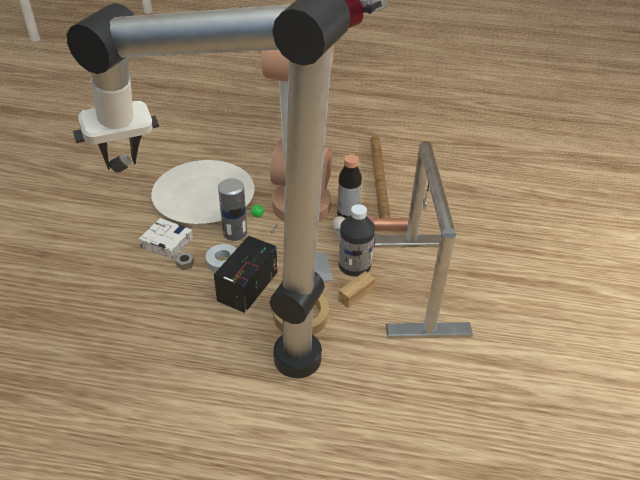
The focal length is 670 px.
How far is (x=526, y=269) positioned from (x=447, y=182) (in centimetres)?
31.5

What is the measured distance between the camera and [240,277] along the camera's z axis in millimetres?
1242

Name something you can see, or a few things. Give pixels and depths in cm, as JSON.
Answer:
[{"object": "bottle", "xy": [356, 242], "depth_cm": 129.3}, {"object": "can", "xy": [232, 209], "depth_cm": 136.3}]

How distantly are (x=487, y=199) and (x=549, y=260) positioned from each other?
221mm

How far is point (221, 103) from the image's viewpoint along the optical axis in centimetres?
183.3

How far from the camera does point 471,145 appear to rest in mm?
1709

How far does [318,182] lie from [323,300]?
420 millimetres

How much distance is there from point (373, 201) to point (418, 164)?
26.6 centimetres

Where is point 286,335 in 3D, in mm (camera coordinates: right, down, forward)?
(-57, 162, 1128)

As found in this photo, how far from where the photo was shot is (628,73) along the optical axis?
2005 mm

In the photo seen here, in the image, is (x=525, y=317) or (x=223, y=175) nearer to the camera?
(x=525, y=317)

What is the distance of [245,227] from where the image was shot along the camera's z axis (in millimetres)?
1418

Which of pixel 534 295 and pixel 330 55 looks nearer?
pixel 330 55

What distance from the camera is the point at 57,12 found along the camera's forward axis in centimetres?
223.3

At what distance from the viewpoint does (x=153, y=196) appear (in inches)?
59.44

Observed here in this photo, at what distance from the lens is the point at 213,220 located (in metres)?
1.454

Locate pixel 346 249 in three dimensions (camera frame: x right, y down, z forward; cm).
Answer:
(5.2, 1.9, 131.5)

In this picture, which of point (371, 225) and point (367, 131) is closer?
point (371, 225)
